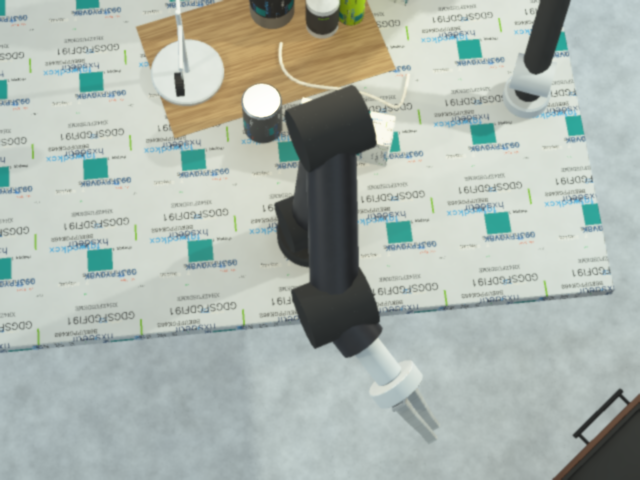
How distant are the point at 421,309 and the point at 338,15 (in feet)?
1.959

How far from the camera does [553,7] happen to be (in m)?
2.406

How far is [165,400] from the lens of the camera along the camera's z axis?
3.194m

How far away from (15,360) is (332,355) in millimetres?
747

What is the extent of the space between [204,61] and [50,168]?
359 mm

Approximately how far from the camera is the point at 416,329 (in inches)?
128.50

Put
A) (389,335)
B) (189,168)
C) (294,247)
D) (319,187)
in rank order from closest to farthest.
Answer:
(319,187) < (294,247) < (189,168) < (389,335)

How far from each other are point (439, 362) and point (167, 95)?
3.348 ft

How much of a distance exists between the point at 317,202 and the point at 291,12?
799 mm

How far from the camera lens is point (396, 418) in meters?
3.184

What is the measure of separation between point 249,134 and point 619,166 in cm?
123.0

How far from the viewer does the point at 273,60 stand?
2653 millimetres

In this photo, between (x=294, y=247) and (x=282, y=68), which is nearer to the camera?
(x=294, y=247)

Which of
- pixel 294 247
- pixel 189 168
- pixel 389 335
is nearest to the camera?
pixel 294 247

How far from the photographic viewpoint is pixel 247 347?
324.3 centimetres

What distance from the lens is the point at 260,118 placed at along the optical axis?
8.162 ft

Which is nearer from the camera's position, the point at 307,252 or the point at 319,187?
the point at 319,187

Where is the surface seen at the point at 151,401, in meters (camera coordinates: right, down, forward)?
(-0.393, 0.377, 3.193)

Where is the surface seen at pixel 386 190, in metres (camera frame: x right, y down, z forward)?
(0.124, -0.092, 2.557)

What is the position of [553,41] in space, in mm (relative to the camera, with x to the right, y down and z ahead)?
(420, -357, 2460)

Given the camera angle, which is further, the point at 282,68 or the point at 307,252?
the point at 282,68

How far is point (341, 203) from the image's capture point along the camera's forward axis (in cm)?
196.3

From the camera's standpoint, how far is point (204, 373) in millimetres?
3219
